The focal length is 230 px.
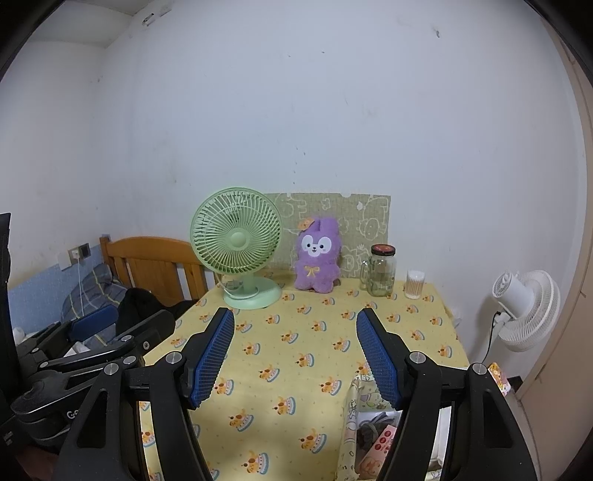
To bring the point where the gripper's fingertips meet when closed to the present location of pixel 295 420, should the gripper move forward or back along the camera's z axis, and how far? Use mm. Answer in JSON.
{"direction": "forward", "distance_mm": 157}

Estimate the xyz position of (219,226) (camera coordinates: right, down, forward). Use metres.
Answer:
(-0.164, -0.059, 0.481)

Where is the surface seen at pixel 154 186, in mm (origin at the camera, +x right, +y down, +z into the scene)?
(-609, -294, 830)

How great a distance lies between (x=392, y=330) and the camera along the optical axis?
0.47m

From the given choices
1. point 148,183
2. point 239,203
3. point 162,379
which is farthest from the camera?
point 148,183

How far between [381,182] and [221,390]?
2.207 ft

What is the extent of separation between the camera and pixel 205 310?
59.4 centimetres

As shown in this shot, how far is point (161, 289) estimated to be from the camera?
3.242 feet

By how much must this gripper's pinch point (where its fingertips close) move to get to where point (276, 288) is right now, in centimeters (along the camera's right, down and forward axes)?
(-5.6, 6.8, 54.3)

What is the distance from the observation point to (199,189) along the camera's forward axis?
0.78 m

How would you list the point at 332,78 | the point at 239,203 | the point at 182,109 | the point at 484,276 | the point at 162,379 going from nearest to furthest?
the point at 162,379
the point at 239,203
the point at 332,78
the point at 484,276
the point at 182,109

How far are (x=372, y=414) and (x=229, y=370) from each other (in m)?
0.27

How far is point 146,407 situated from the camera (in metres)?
0.27

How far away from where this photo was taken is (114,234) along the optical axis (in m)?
1.01

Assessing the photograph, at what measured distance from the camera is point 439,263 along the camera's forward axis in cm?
65.9

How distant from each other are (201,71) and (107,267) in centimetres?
117.8

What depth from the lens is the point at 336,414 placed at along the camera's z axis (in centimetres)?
29.2

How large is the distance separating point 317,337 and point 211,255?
11.90 inches

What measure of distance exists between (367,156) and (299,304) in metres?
0.48

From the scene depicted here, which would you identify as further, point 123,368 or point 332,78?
point 332,78

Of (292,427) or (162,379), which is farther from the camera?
(292,427)

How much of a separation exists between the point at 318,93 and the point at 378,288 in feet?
2.04

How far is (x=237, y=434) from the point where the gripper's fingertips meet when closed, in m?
0.28

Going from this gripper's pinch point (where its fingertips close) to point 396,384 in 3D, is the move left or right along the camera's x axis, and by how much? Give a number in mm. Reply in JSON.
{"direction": "right", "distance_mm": 35}

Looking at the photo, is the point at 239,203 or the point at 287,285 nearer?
the point at 239,203

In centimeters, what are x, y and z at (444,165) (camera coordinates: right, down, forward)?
(46.1, -27.1, 55.8)

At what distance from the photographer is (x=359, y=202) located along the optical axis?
0.67 meters
